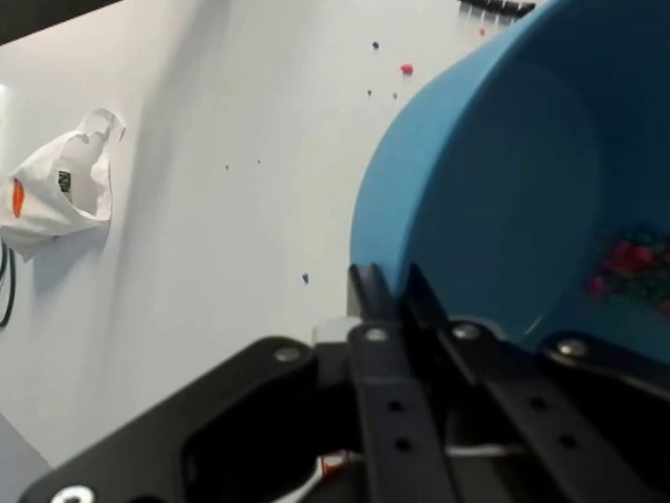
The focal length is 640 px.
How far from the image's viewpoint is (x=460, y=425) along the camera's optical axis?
0.400 ft

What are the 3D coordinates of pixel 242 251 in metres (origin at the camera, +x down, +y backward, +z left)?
(0.001, -0.724, 0.106)

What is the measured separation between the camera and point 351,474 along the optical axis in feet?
0.313

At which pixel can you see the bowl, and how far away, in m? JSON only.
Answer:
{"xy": [514, 190], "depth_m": 0.242}

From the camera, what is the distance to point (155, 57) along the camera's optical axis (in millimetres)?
913

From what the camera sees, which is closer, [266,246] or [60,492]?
[60,492]

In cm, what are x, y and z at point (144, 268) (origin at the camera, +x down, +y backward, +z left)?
(2.5, -89.2, 27.2)

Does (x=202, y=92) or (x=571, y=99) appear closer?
(x=571, y=99)

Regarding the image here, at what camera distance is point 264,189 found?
0.702m

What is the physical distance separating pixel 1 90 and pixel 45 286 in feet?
2.007

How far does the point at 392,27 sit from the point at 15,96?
3.752 feet

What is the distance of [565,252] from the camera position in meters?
0.259

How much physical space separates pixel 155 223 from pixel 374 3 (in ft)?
1.450

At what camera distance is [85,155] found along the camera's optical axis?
1019mm

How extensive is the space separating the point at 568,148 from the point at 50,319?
1.095 meters

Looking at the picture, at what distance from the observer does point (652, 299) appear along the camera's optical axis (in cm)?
24.3

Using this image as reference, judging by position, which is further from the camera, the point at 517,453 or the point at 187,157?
the point at 187,157

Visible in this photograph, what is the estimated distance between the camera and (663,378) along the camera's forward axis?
117 mm
